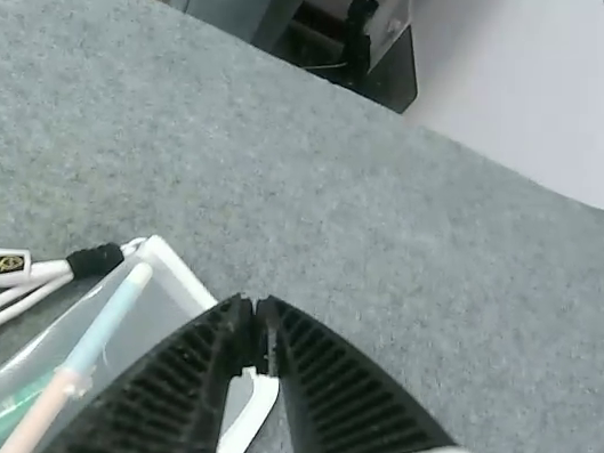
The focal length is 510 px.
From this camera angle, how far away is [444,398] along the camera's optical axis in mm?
327

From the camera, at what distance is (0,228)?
0.908ft

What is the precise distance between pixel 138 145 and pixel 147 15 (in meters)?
0.128

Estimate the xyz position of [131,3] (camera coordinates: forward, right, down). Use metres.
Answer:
(0.403, -0.129, -0.169)

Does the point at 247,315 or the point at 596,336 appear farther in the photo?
the point at 596,336

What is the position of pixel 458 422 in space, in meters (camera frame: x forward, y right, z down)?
(0.322, 0.099, 0.125)

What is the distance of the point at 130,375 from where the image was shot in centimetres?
9.9

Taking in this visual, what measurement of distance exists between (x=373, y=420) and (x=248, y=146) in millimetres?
304

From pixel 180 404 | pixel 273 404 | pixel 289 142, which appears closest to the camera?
pixel 180 404

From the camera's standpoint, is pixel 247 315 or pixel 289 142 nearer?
pixel 247 315

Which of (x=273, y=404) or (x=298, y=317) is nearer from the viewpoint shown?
(x=298, y=317)

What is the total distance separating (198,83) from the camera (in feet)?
1.266

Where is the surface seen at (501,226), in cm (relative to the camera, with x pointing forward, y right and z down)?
(43.5, 17.0, 0.0)

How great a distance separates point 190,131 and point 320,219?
0.356 ft

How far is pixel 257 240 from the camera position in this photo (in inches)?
13.15

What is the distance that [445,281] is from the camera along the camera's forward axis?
1.241 ft

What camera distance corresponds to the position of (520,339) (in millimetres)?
377

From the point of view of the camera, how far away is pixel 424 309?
14.04 inches

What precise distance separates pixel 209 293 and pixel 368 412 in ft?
0.722

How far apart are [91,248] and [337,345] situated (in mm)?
220

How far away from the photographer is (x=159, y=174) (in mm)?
332

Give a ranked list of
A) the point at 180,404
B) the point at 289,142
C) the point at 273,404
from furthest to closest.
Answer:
the point at 289,142
the point at 273,404
the point at 180,404

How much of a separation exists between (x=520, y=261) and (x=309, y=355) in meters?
0.362
